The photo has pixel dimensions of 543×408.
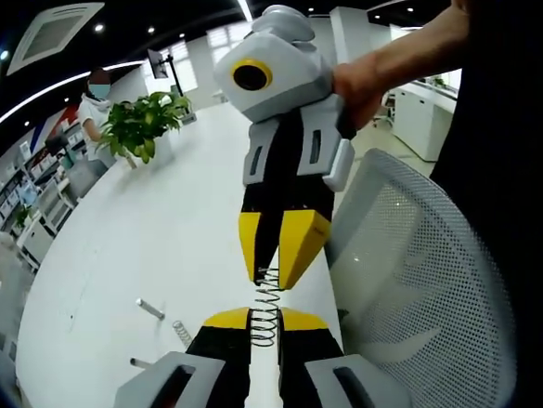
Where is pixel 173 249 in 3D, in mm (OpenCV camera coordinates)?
(-198, 89, 352)

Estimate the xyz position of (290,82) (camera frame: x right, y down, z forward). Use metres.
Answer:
(0.013, -0.081, 0.112)

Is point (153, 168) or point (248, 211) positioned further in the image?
point (153, 168)

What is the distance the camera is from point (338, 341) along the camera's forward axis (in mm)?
188

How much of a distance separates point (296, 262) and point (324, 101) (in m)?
0.109

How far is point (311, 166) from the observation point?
11.5cm

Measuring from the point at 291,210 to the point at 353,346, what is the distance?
0.238m

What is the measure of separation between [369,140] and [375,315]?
2.545 metres

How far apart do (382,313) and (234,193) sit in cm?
38.9

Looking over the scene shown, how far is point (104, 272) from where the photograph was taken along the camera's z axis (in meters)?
0.324

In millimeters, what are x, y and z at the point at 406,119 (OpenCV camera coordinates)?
(1654, -1078, 1840)

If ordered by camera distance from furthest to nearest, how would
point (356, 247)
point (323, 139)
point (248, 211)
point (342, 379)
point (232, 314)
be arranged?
point (356, 247), point (248, 211), point (323, 139), point (232, 314), point (342, 379)

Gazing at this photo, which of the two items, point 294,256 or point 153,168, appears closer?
point 294,256

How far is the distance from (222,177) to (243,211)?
416 mm

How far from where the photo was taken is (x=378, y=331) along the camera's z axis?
0.195 m

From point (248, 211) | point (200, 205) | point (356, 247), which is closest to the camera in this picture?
point (248, 211)

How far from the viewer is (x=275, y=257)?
304 mm

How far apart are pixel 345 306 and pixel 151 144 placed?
2.505 ft

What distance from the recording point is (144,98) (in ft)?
1.783

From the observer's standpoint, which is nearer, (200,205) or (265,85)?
(265,85)

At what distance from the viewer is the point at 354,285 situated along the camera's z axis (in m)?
0.255

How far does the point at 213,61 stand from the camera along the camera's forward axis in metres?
4.095

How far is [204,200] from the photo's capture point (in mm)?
461
